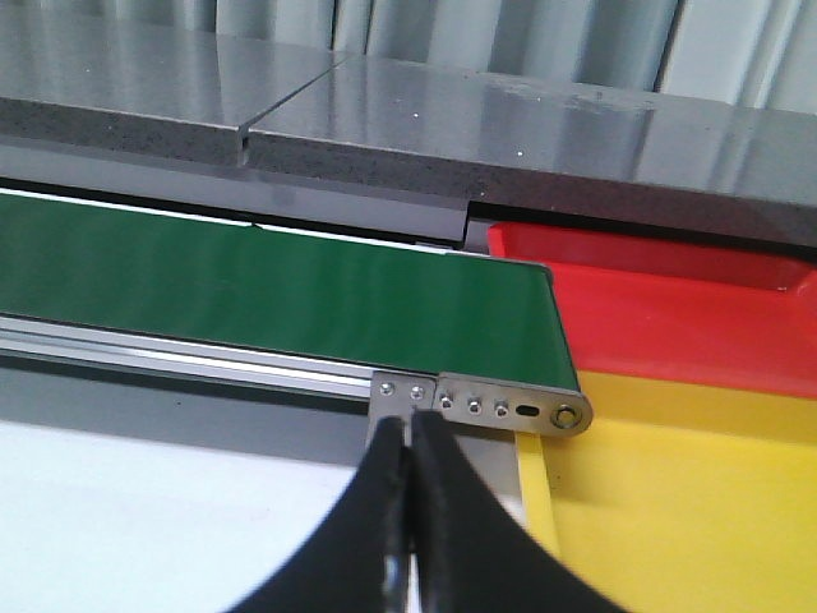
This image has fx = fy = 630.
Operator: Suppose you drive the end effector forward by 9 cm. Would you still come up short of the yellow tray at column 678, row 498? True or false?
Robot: True.
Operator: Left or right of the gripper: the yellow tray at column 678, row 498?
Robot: Right.
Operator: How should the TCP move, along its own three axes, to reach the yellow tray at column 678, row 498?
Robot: Right: 15.0 cm, down: 16.4 cm, forward: 19.7 cm.
